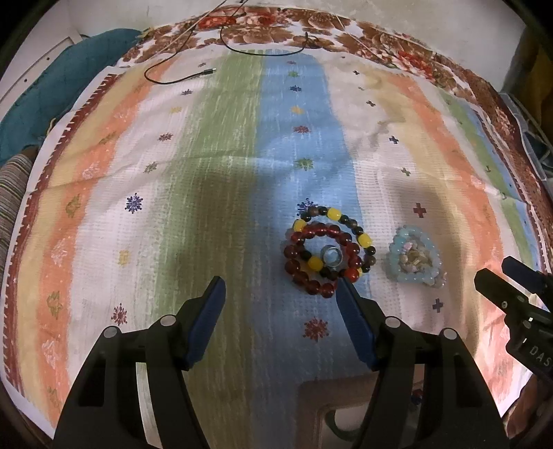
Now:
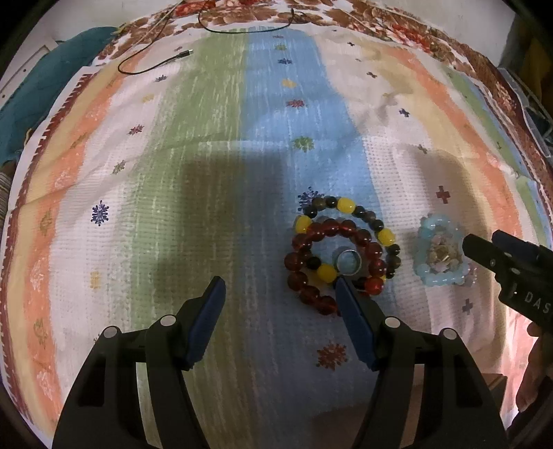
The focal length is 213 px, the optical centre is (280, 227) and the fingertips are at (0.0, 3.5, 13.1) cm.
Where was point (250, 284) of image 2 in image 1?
[256, 266]
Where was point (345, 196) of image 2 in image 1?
[334, 206]
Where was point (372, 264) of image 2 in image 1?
[350, 259]
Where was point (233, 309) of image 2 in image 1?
[242, 284]
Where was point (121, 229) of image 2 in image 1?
[154, 217]
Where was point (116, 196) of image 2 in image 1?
[150, 191]
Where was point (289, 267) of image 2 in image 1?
[287, 256]
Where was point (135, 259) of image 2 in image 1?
[164, 241]
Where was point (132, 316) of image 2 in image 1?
[157, 287]
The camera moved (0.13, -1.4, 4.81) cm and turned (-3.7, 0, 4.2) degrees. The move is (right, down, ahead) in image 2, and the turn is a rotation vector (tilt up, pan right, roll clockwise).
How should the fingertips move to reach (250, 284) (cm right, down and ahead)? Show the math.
Same point in image 1: (256, 266)
Lens distortion: too large to triangulate
Depth ≈ 13.7 cm
Right of the camera ≈ -2.0 cm
Down from the camera ≈ 3.8 cm
From the fingertips = (right, down, depth) − fingertips = (-2.0, 3.8, 13.7) − (0.0, 3.5, 13.1) = (-2.0, 0.3, 0.6) cm
Between the fingers? maybe
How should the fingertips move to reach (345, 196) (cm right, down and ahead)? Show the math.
Same point in image 1: (334, 206)
Lens distortion: small
Without the rotation = (334, 206) rotated by (3.7, 0, -4.2) degrees = (332, 188)
Shift in x = 332 − 345 = -13 px
Pixels from centre = 332 − 280 = 52 px
Depth = (focal length × move right − pixels from centre × move ahead) ÷ shift = (213 × 0.13 − 52 × 4.81) ÷ (-13) = (27.69 − 250.12) ÷ (-13) = -222.43 ÷ (-13) = 17.1 cm
Right of the camera ≈ 5.4 cm
Down from the camera ≈ -2.7 cm
From the fingertips = (right, down, depth) − fingertips = (5.4, -2.7, 17.1) − (0.0, 3.5, 13.1) = (5.4, -6.2, 4.0) cm
Between the fingers? no
